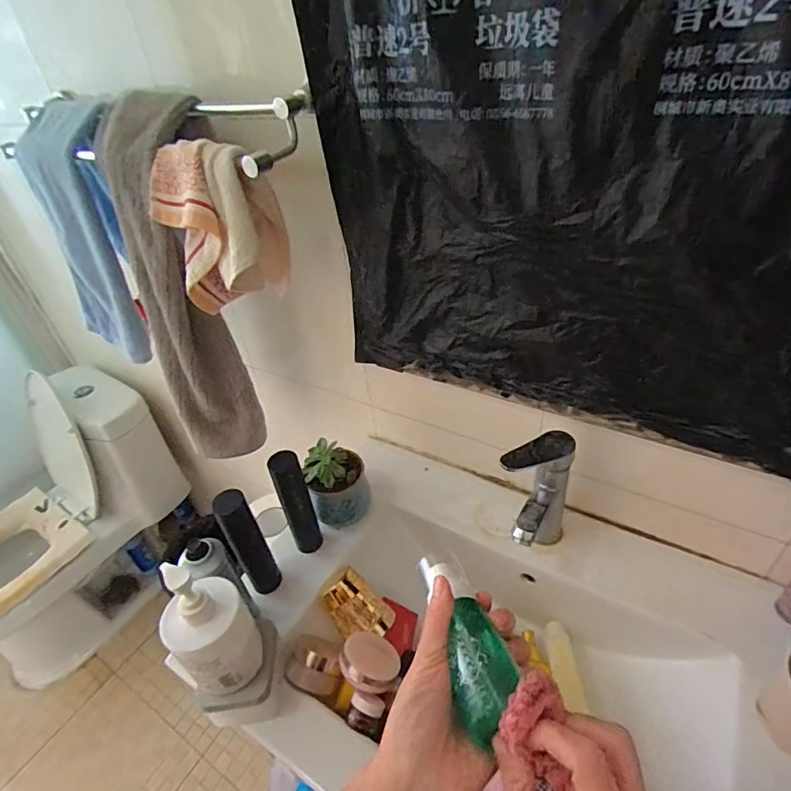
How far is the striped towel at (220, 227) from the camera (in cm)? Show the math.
Opposite edges: (185, 141), (250, 293)
Physical span ≈ 20.8 cm
Span in the image = √((250 - 185)² + (293 - 141)²) = 165 px
Focal length ≈ 480 px
Depth = focal length · physical span / span in the image = 480 · 20.8 / 165 = 60.5 cm
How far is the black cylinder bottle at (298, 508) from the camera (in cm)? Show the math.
Opposite edges: (279, 451), (312, 553)
Physical span ≈ 15.5 cm
Span in the image = √((312 - 279)² + (553 - 451)²) = 107 px
Depth = focal length · physical span / span in the image = 480 · 15.5 / 107 = 69.5 cm
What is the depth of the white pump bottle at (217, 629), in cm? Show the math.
Opposite edges: (164, 563), (239, 690)
Physical span ≈ 15.5 cm
Span in the image = √((239 - 164)² + (690 - 563)²) = 147 px
Depth = focal length · physical span / span in the image = 480 · 15.5 / 147 = 50.6 cm
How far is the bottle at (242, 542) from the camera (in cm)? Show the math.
Opposite edges: (221, 492), (272, 593)
Physical span ≈ 15.2 cm
Span in the image = √((272 - 221)² + (593 - 492)²) = 113 px
Depth = focal length · physical span / span in the image = 480 · 15.2 / 113 = 64.6 cm
